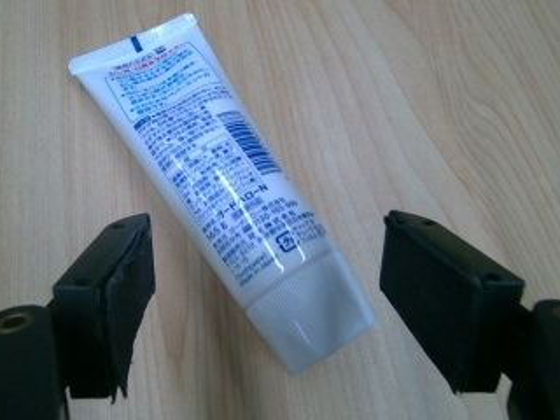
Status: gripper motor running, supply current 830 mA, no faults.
[request] Give me the range from the camera to the tube at pixel (x=217, y=184). Answer in meters. Digits only.
[reply] 0.128
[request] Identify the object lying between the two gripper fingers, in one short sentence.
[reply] It is a squeezable plastic tube with printed text on it.
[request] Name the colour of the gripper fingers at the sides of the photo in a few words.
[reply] Black
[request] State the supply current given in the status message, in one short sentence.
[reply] The supply current is 830 mA.
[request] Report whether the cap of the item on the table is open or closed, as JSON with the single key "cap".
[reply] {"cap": "closed"}
[request] Does the tube at pixel (x=217, y=184) fit in 0.09 meters of space side to side?
[reply] Yep
